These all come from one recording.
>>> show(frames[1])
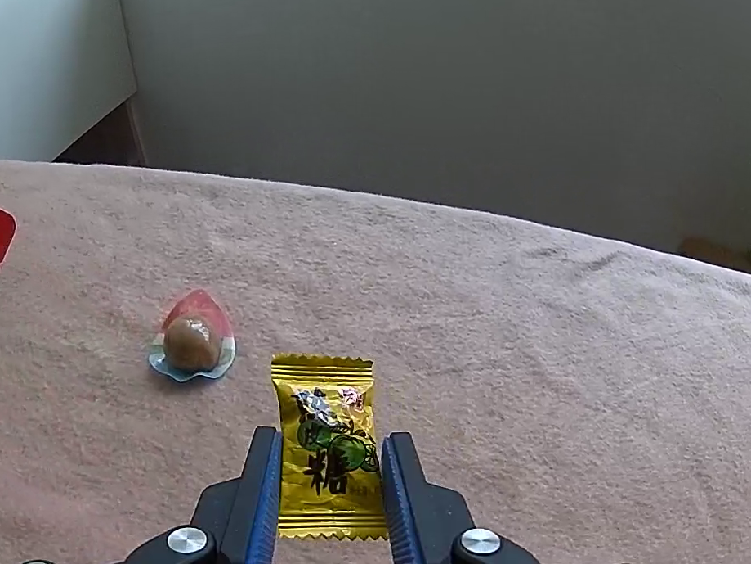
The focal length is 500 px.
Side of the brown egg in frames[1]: left.
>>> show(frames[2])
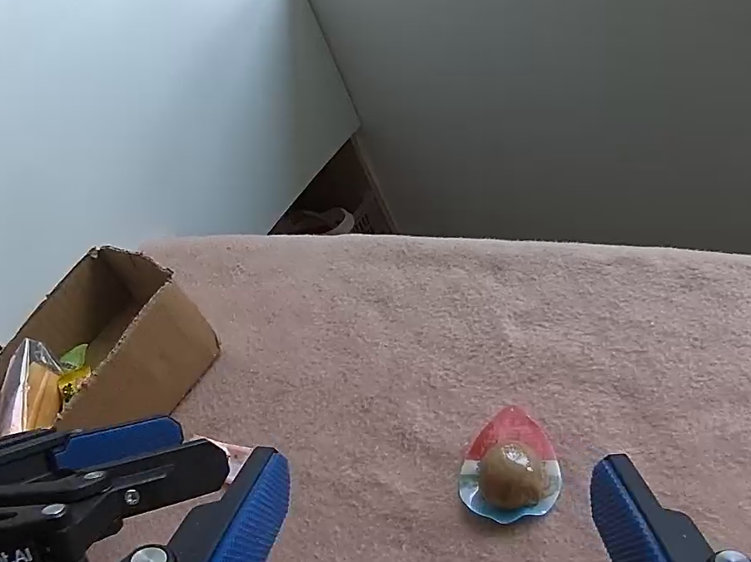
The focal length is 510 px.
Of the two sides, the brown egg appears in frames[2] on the right.
